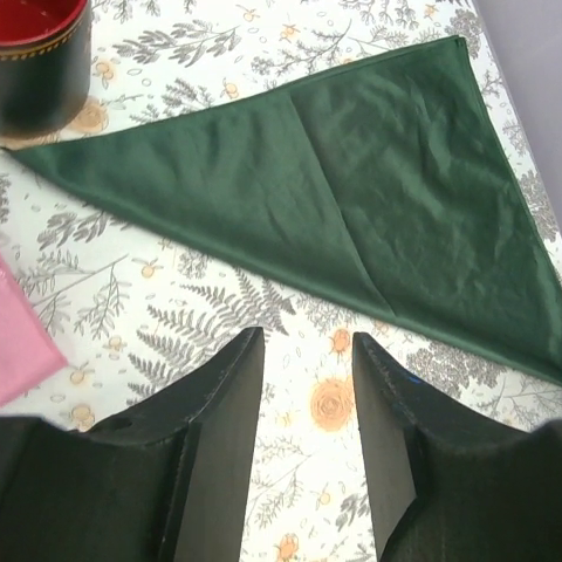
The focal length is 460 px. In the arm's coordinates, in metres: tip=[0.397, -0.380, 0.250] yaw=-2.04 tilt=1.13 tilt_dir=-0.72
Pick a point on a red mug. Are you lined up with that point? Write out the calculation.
Red mug: at (15, 59)
Where the gripper would land if lowered vertically: (170, 358)
Offset right in the image ≈ -0.108 m
Offset up in the image ≈ 0.146 m
Image right, in the arm's axes = (cos(yaw), sin(yaw)) = (cos(-2.04), sin(-2.04)) = (-0.452, -0.892)
Image up, in the arm's axes = (-sin(yaw), cos(yaw)) = (0.892, -0.452)
Move = offset right · image right + offset up · image up = -0.108 · (-0.452, -0.892) + 0.146 · (0.892, -0.452) = (0.179, 0.030) m
Goal = tip + move = (0.397, -0.380) + (0.179, 0.030) = (0.576, -0.350) m
Distance to move = √(0.179² + 0.030²) = 0.181 m
Lined up (within 0.02 m)? 0.181 ≥ 0.02, so no
